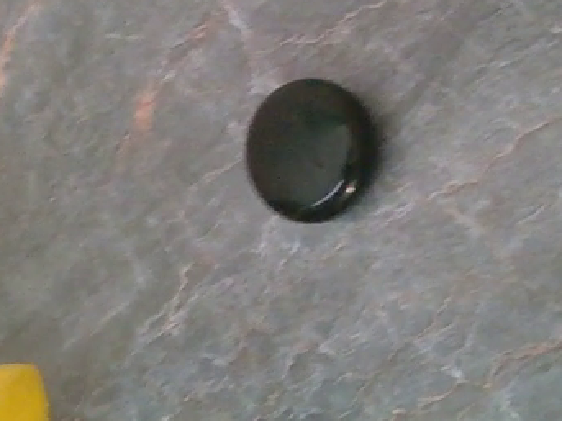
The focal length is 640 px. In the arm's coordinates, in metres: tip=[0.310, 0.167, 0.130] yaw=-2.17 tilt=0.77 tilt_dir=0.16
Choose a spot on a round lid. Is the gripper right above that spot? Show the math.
Round lid: pixel (313, 135)
Where the gripper would land: (544, 296)
Gap right in the image ≈ -0.067 m
Gap up in the image ≈ 0.050 m
Image right, in the arm's axes = (cos(yaw), sin(yaw)) = (cos(-2.17), sin(-2.17)) = (-0.564, -0.826)
Image up, in the arm's axes = (-sin(yaw), cos(yaw)) = (0.826, -0.564)
Move = gap right × image right + gap up × image up = -0.067 × (-0.564, -0.826) + 0.050 × (0.826, -0.564) = (0.079, 0.027) m
Goal = tip + move = (0.310, 0.167) + (0.079, 0.027) = (0.389, 0.194) m
Distance to move = √(0.079² + 0.027²) = 0.083 m
Lined up (within 0.02 m)? 0.083 ≥ 0.02, so no
